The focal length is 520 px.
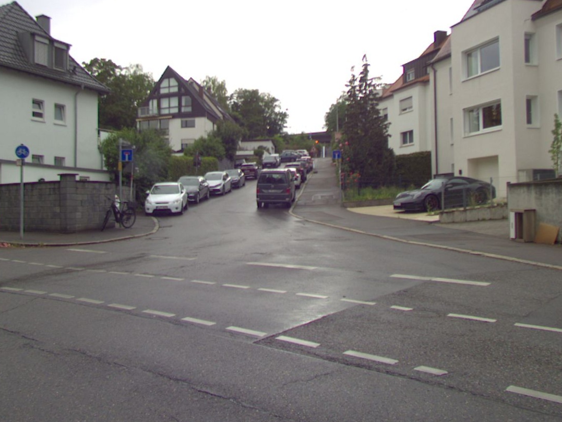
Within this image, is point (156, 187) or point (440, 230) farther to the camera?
point (156, 187)

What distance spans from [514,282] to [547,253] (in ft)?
11.6

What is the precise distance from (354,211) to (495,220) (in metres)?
7.70

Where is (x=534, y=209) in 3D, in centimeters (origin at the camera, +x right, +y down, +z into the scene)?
(639, -5, 1372)

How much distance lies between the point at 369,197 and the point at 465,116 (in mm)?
7027

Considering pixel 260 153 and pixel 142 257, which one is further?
pixel 260 153

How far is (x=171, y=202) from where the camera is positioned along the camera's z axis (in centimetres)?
2402

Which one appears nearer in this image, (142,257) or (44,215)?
(142,257)

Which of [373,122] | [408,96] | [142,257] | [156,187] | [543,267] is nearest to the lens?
[543,267]

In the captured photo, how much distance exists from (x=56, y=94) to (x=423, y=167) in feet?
76.1

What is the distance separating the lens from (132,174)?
79.5 ft

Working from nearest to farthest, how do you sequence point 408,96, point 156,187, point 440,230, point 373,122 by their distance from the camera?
point 440,230
point 156,187
point 373,122
point 408,96

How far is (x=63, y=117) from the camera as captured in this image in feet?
92.4

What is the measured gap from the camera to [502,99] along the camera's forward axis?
26.1 metres

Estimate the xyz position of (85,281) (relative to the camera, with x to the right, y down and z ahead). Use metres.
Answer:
(-6.61, 2.30, 17.30)

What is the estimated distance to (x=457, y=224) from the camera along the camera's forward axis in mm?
17831

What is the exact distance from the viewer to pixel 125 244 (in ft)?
49.0

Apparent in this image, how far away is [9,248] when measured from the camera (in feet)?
48.4

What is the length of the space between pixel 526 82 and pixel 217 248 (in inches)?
767

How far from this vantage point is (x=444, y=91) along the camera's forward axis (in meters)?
32.6

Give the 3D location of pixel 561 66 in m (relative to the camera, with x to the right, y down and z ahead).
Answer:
(12.87, -6.51, 24.69)

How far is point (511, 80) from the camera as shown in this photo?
2554 centimetres

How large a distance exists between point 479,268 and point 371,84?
2559 centimetres
